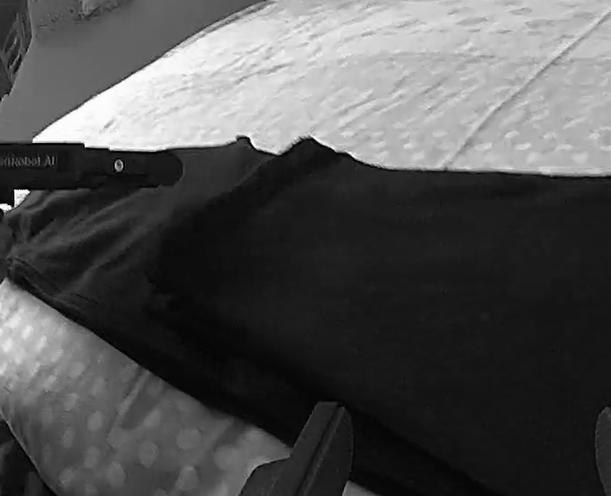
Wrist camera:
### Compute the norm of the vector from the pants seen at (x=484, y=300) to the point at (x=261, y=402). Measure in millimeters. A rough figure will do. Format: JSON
{"value_mm": 88}

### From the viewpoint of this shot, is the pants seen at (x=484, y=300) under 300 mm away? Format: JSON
{"value": true}

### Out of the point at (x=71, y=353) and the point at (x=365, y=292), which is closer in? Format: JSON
{"value": "point at (x=365, y=292)"}

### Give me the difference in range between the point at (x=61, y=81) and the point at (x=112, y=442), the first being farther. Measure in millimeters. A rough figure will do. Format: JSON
{"value_mm": 1277}

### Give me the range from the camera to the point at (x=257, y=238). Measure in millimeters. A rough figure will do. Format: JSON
{"value_mm": 257}

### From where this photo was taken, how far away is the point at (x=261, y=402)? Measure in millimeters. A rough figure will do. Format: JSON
{"value_mm": 198}

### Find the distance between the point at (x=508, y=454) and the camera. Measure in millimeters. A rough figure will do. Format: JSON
{"value_mm": 134}

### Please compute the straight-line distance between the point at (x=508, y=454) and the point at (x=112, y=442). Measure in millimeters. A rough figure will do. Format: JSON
{"value_mm": 170}

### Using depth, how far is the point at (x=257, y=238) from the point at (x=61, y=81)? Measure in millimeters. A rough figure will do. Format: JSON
{"value_mm": 1524}

